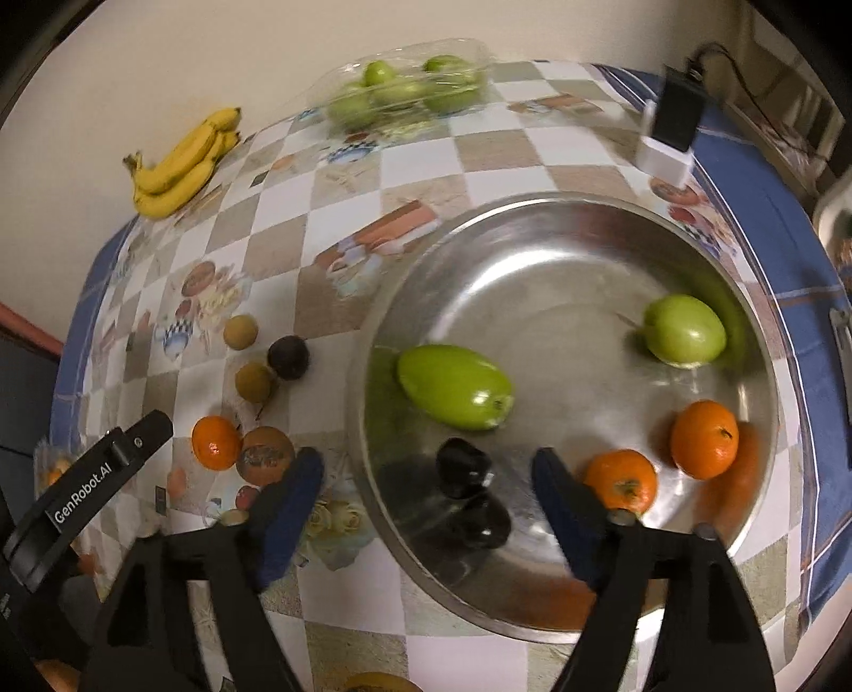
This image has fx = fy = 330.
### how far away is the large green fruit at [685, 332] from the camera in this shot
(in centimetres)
12.5 cm

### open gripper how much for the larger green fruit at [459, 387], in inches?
1.4 in

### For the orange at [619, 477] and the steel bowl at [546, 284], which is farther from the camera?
The steel bowl

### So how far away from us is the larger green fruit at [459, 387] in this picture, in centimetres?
14.4 cm

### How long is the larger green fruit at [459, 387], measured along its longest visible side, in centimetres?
5.8 cm

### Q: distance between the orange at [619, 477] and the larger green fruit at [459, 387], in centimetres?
8.3 cm

